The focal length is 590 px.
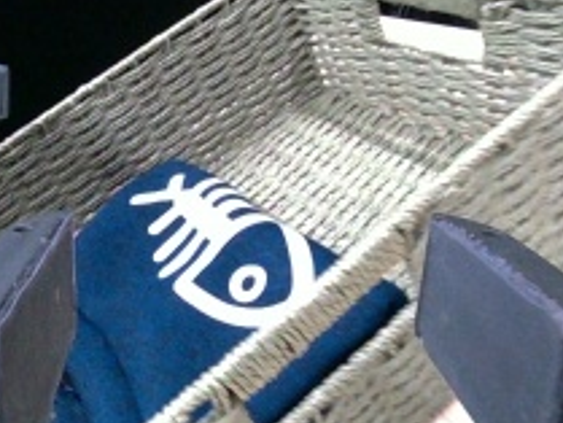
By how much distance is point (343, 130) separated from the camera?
0.458 meters

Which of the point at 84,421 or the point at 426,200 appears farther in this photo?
the point at 84,421

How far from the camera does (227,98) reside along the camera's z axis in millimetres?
451

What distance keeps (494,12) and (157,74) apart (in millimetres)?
214

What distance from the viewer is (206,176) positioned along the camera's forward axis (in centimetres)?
37.6

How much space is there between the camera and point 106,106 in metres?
0.389

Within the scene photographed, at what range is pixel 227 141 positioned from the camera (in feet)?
1.531

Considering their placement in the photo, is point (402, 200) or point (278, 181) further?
point (278, 181)

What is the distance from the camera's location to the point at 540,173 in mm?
254

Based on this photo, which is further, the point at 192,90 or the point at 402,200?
the point at 192,90

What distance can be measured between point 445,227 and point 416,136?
0.340 metres

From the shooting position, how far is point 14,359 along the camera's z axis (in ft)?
0.226

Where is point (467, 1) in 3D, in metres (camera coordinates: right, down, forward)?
(0.098, -0.113, 0.331)

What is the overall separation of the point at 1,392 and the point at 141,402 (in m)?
0.221

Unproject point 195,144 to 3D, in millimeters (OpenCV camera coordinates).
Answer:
(-67, -52, 448)

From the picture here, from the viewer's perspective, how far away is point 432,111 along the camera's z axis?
0.415m

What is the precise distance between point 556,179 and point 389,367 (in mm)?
106

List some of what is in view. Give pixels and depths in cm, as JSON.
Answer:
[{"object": "cloth", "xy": [187, 289], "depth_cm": 30.8}]
